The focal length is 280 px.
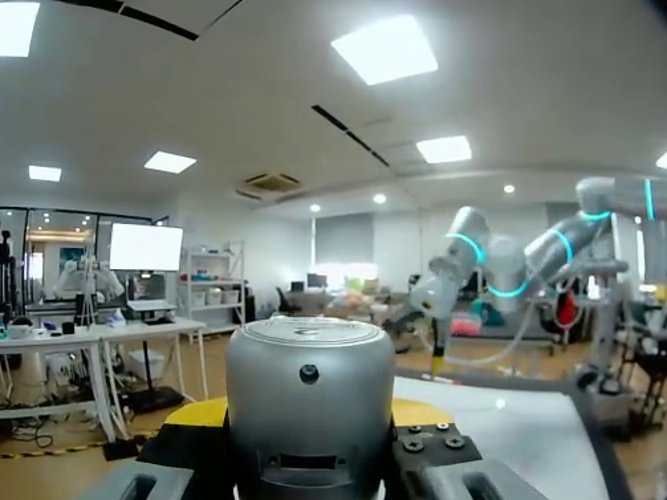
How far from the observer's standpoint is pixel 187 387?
7.146 feet

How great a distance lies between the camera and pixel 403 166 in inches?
150.98

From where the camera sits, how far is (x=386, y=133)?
9.555 ft

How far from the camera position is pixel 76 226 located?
11.834 ft

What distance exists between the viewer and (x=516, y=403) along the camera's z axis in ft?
1.747

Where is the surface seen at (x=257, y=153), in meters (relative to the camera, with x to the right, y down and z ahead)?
(-0.937, -1.251, 3.347)

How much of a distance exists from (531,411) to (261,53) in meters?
2.376

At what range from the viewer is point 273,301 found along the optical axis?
18.958 ft

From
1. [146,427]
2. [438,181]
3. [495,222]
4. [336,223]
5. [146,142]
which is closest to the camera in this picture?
[146,427]

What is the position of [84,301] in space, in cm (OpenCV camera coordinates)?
(-230.1, 41.1, 180.9)

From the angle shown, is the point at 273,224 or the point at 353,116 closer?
the point at 353,116

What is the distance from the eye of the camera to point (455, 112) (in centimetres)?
235.0

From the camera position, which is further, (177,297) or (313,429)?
(177,297)

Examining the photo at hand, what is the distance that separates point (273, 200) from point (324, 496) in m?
5.482

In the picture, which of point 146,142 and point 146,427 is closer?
point 146,427

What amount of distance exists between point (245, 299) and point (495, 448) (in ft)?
17.054

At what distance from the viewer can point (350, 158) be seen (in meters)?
3.616

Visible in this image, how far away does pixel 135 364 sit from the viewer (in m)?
2.156

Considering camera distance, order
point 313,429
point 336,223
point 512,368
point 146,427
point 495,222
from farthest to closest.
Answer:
point 336,223 → point 495,222 → point 512,368 → point 146,427 → point 313,429

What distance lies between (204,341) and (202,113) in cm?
336.9

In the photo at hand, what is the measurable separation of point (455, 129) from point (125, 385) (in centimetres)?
421.4

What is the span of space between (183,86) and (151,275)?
1.623 metres

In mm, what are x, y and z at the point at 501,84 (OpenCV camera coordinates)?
(1446, -1450, 1772)
